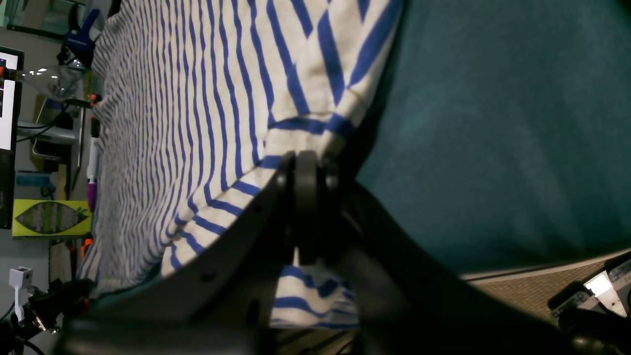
Estimate the real-world distance between the spot at pixel (270, 196) and the spot at pixel (63, 221). Give it in centimeters. 74.1
The spot at pixel (244, 252) from the spot at pixel (182, 283), distance? Give it in centimeters. 1.4
Which of these two is further from the camera: the spot at pixel (63, 221), the spot at pixel (182, 283)? spot at pixel (63, 221)
Seen from the camera, which is farther off, the spot at pixel (270, 196) or the spot at pixel (410, 258)? spot at pixel (270, 196)
